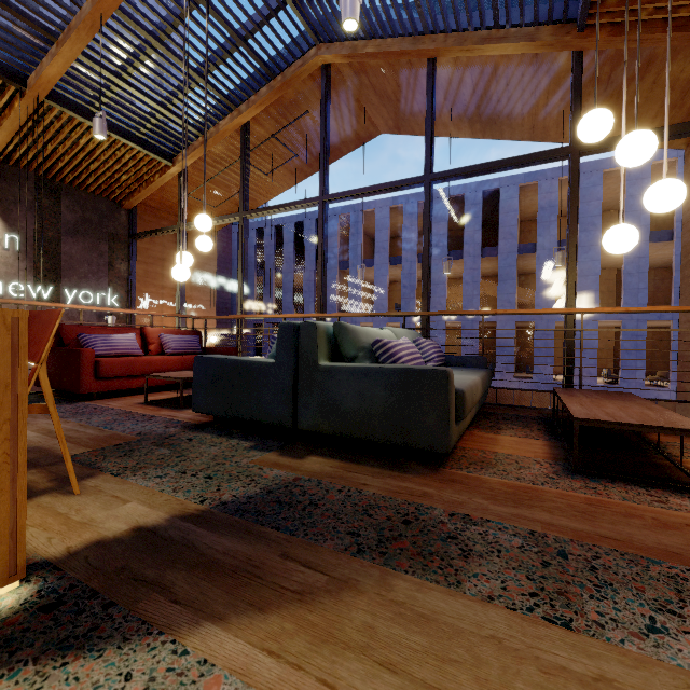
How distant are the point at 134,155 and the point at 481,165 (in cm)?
753

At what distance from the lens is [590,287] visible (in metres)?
18.6

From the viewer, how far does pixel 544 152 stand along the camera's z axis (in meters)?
4.81

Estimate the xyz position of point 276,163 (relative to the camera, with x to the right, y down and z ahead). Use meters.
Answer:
(-1.83, -4.87, 9.24)

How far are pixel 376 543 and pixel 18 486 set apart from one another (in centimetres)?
112

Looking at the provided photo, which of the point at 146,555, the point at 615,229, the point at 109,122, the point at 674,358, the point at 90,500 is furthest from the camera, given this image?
the point at 674,358

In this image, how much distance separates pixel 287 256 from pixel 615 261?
2258 centimetres

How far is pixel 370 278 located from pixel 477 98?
22.9 m

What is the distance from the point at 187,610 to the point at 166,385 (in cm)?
431

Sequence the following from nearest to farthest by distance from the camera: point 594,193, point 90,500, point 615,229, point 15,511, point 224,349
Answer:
point 15,511, point 90,500, point 615,229, point 224,349, point 594,193

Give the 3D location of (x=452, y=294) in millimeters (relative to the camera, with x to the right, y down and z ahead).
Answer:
(8910, -4164, 28656)

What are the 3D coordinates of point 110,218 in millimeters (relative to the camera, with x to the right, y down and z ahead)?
(-5995, -3239, 8820)

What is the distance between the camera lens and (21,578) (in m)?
0.98

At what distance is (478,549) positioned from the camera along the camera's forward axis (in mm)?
1231

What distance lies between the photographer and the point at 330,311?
1023 inches

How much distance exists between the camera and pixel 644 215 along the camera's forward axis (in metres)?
17.6

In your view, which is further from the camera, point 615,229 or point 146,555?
point 615,229

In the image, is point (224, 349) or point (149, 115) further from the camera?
point (149, 115)

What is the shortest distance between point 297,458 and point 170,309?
9.79m

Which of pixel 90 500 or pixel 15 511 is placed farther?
pixel 90 500

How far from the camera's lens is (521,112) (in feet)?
21.9

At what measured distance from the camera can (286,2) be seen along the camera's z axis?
220 inches

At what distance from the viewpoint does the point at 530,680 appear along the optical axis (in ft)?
2.47
